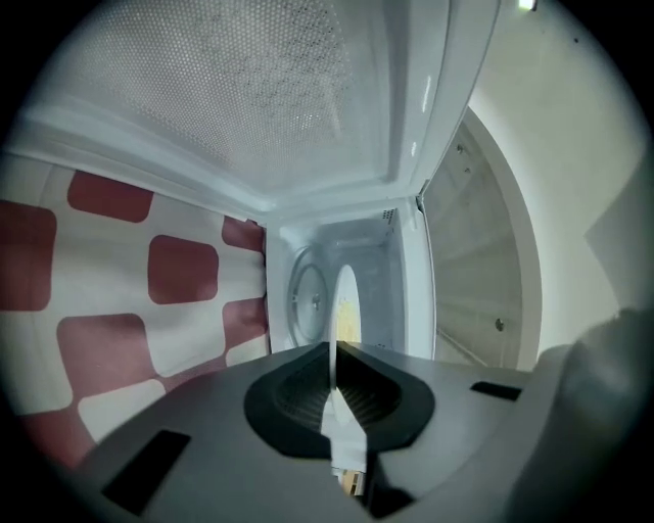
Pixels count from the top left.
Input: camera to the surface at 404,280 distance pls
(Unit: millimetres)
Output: 180 millimetres, roughly.
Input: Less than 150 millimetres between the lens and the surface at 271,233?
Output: No
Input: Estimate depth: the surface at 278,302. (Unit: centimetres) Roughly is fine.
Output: That's 23 centimetres.
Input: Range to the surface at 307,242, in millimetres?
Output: The surface at 307,242 sits about 311 millimetres away.
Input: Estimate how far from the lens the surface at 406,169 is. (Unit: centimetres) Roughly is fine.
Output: That's 11 centimetres.
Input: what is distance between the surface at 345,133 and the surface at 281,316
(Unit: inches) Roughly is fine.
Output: My estimate is 9 inches.
